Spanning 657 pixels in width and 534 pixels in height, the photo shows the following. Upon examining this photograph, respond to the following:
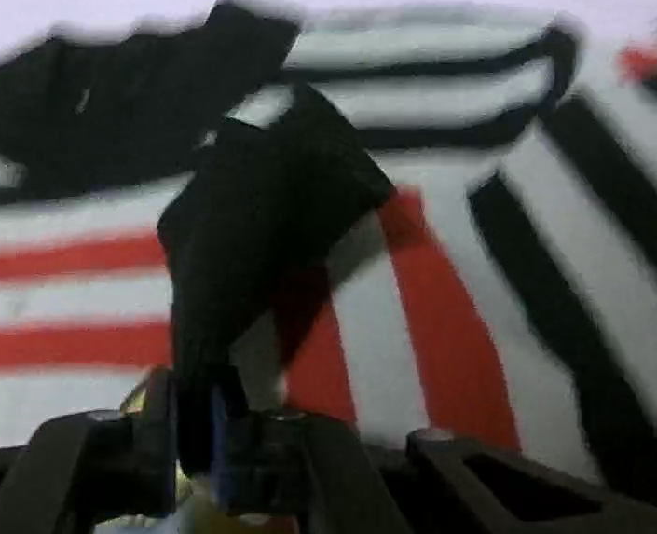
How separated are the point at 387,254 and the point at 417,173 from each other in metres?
0.037

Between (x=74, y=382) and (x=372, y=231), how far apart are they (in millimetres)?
102

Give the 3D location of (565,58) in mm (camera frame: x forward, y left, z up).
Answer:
(260, -98, 81)

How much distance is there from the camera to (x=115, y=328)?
0.209 metres

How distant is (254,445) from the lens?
0.101 m

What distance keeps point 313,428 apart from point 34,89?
0.258 m

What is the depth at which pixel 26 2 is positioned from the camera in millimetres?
364

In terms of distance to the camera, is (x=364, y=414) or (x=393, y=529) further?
(x=364, y=414)

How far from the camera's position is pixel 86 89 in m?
0.289

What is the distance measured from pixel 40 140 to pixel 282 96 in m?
0.105

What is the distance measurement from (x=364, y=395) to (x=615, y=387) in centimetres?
6.7

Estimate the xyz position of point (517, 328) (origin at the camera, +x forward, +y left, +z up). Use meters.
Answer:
(0.191, -0.054, -0.018)

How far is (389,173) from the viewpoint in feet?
0.764

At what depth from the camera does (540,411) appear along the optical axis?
17.4cm

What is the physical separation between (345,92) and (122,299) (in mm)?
118

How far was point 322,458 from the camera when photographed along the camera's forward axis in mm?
89

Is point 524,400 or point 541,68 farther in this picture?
point 541,68

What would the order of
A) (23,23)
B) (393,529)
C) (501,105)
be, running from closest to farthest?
(393,529), (501,105), (23,23)

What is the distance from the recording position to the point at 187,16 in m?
0.322

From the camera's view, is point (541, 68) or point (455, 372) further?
point (541, 68)

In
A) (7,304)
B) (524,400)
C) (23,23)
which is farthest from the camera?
(23,23)

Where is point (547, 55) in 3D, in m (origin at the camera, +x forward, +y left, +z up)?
(0.262, -0.091, 0.083)

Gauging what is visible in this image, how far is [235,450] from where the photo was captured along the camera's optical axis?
9.9 centimetres
